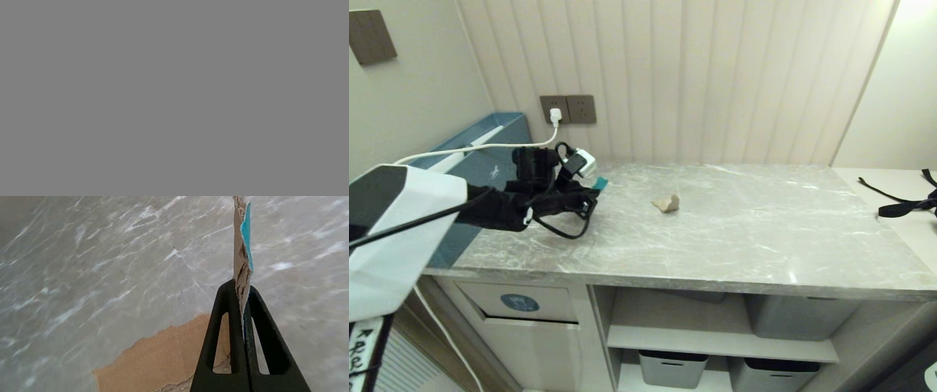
I'm checking: the surface at (101, 252) further than 7 inches from the camera? Yes
Has the surface at (341, 242) got more than 5 inches of space between it and the camera? Yes
How far away from the viewer does the surface at (54, 349) sit? Reply in plain English. Measured from the camera, the surface at (54, 349) is 11.7 inches away.
What is the depth value of the surface at (208, 267)? Reply in plain English. From where the picture was taken, the surface at (208, 267) is about 10.4 inches away.
Guess how far the surface at (323, 298) is from the lens. Reply in plain English. The surface at (323, 298) appears at a camera distance of 8.0 inches.
